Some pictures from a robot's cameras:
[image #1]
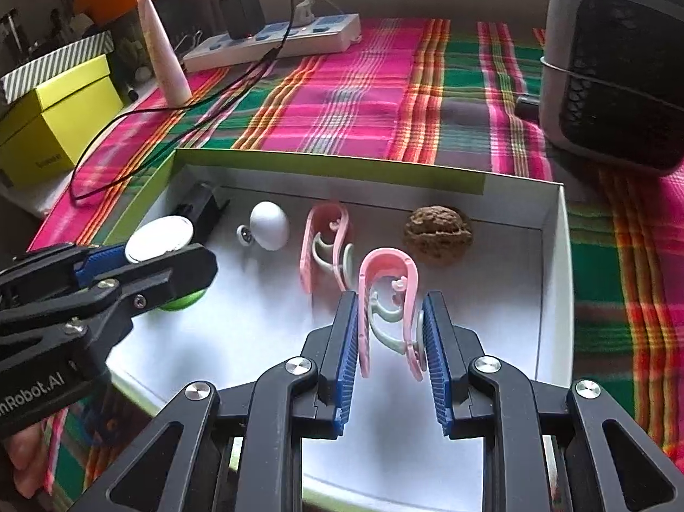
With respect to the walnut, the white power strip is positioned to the left in the frame.
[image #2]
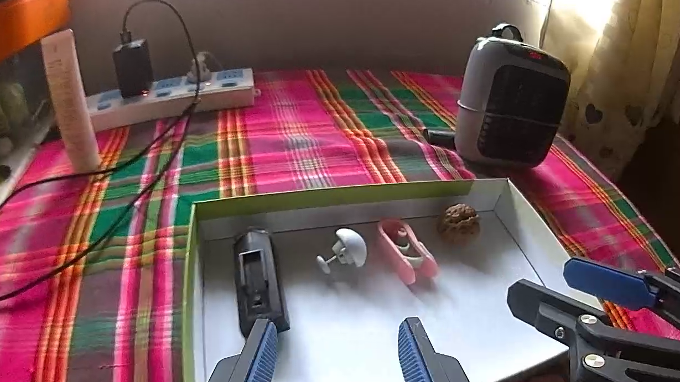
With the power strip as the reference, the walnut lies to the right in the picture.
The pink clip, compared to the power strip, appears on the right side in the image.
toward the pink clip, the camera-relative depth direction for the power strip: closer
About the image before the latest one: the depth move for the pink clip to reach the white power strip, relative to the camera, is farther
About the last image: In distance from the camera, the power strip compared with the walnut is farther.
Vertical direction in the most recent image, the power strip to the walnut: down.
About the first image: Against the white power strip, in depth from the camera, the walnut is closer.
